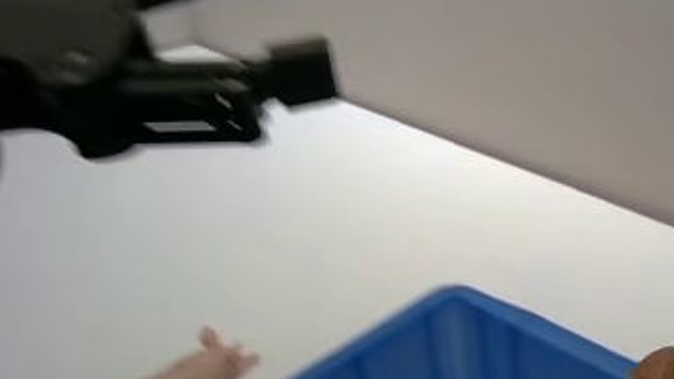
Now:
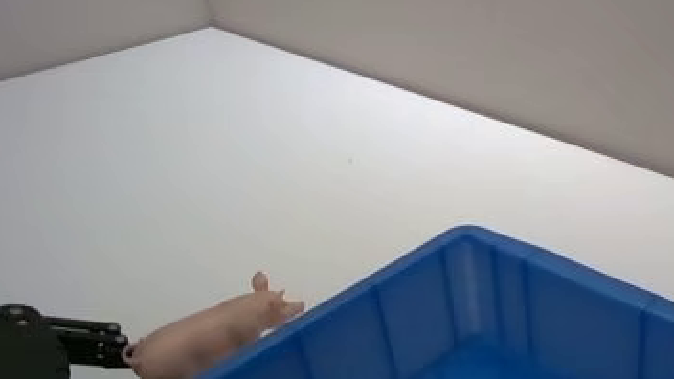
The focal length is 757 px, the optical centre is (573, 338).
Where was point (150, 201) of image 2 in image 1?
[126, 234]
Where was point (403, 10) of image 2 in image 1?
[393, 40]
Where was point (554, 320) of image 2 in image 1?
out of view
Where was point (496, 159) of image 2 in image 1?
[485, 198]
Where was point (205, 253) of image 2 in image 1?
[182, 293]
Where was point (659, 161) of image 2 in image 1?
[651, 206]
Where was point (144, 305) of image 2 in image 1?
[116, 349]
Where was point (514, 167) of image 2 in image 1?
[503, 207]
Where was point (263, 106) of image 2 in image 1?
hidden
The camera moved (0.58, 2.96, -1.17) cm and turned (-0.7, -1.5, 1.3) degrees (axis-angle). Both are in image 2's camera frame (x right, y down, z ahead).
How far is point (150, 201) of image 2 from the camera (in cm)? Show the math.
Same point in image 1: (126, 234)
Lens distortion: small
Corrected for the turn = (126, 234) rotated by (0.7, 1.5, -1.3) degrees = (149, 236)
Parallax in y = 236 - 201 = 35 px
Pixels from centre = 236 - 338 = -102 px
Depth = (focal length · move down - pixels from centre · move ahead) / parallax = (757 · 2.96 - (-102) · (-1.17)) / 35 = (2240.72 - 119.34) / 35 = 2121.38 / 35 = 60.6 cm
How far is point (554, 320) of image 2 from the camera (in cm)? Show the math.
Same point in image 1: out of view, so can't triangulate
Depth by eye ≈ 39.9 cm
